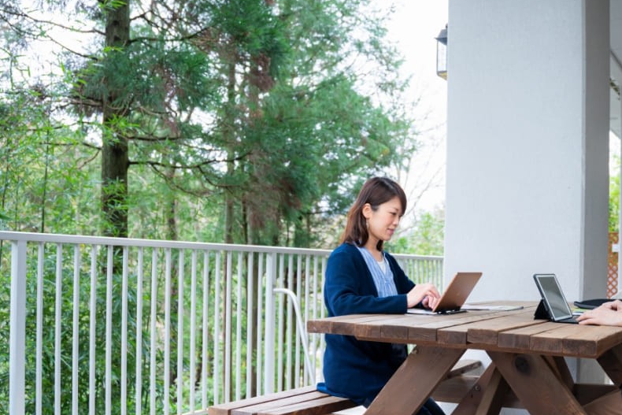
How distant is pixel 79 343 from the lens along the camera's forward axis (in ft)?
15.2

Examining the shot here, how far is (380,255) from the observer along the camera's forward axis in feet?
10.7

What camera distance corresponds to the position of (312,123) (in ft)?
37.4

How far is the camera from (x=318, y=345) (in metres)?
6.01

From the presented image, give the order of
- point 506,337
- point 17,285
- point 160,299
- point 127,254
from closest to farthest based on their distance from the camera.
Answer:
point 506,337
point 17,285
point 127,254
point 160,299

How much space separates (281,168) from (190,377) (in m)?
5.89

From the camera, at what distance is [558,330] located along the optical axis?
7.76ft

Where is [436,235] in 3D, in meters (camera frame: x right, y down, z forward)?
(2.81, 0.63, 17.51)

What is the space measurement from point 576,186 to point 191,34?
23.3ft

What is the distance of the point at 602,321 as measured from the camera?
2.45 metres

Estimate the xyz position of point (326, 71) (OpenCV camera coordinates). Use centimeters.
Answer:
(27, -227, 1334)

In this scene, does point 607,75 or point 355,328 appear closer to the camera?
point 355,328

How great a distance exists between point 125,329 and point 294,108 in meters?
7.96

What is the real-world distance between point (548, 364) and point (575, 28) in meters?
1.78

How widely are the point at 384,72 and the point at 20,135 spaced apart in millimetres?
8569

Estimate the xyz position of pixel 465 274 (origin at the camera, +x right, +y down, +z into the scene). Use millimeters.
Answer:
(580, 251, 2923)

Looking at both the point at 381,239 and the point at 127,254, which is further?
the point at 127,254

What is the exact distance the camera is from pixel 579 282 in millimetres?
3544

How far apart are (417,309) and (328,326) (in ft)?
2.23

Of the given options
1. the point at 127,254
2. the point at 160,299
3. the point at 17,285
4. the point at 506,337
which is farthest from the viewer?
the point at 160,299

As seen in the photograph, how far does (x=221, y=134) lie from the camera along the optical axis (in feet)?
33.3

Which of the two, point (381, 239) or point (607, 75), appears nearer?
point (381, 239)

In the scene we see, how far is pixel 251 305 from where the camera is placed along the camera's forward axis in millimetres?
4635
